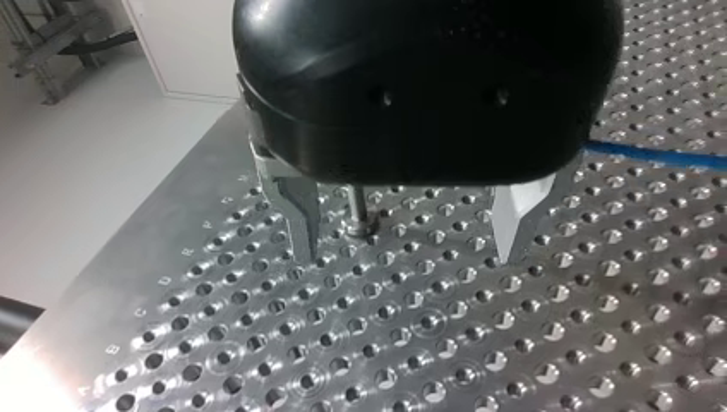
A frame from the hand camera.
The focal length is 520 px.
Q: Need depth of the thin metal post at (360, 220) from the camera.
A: Estimated at 27.0 centimeters.
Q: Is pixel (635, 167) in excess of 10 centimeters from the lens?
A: yes
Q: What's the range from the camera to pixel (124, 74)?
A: It's roughly 185.5 centimeters from the lens.
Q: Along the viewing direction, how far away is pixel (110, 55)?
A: The camera is 196.6 centimeters from pixel (110, 55).
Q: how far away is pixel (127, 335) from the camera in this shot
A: It's about 24.1 centimeters away.
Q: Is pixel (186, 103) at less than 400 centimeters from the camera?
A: yes
